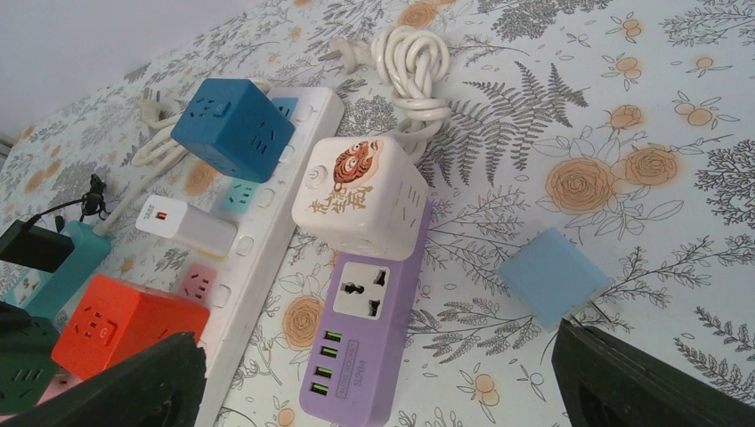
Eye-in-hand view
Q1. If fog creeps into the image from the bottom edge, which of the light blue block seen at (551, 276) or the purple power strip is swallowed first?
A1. The purple power strip.

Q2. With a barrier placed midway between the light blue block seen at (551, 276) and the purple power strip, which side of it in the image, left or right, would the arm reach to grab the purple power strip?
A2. Left.

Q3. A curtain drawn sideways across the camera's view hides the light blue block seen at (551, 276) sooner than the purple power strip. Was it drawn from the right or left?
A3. Right.

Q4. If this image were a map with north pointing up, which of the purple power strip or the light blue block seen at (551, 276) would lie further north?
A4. The light blue block.

